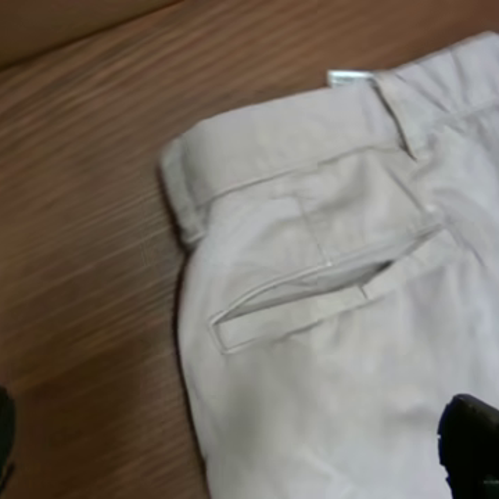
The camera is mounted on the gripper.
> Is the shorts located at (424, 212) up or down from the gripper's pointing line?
Down
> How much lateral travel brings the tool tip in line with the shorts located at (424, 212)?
Right by 11.5 centimeters
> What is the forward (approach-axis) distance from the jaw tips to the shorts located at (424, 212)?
17.7 centimeters
